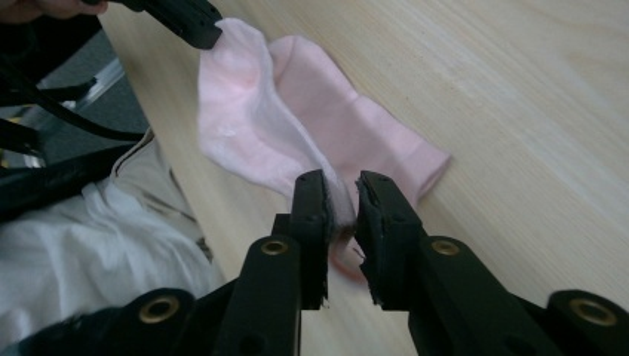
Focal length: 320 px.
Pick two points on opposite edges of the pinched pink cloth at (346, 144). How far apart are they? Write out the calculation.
Physical size ≈ 15.7 cm
Opposite edges: (199, 71), (430, 186)
Size in pixels = √((430 - 199)² + (186 - 71)²) = 258 px
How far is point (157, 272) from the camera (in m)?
0.269
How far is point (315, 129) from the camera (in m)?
0.215
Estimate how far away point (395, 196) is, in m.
0.091
